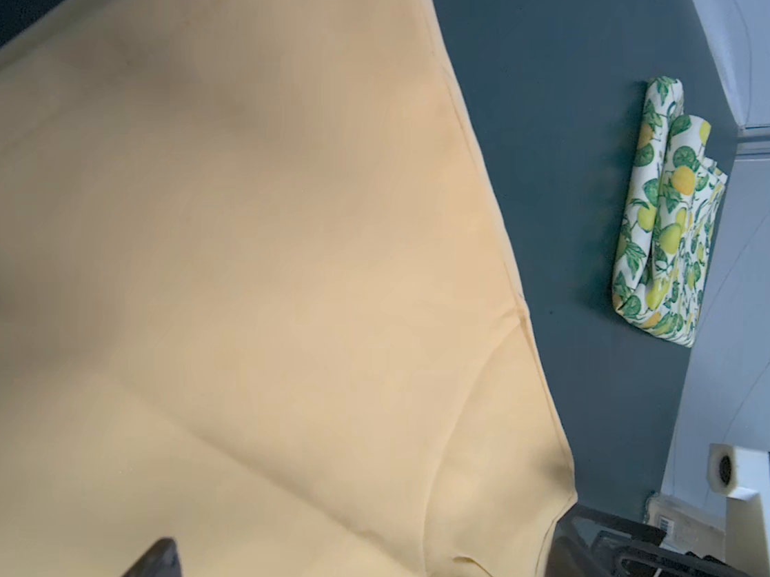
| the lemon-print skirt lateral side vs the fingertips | right |
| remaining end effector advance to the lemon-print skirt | 297 millimeters |
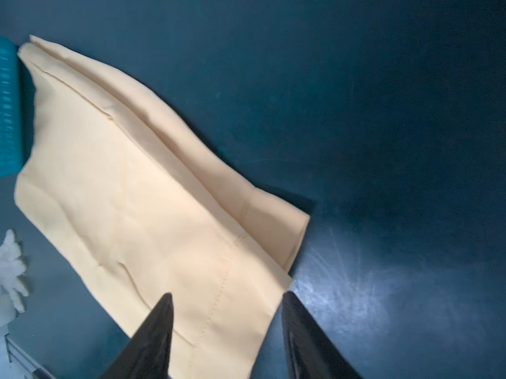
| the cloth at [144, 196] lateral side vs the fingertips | left |
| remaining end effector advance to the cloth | 106 millimeters |
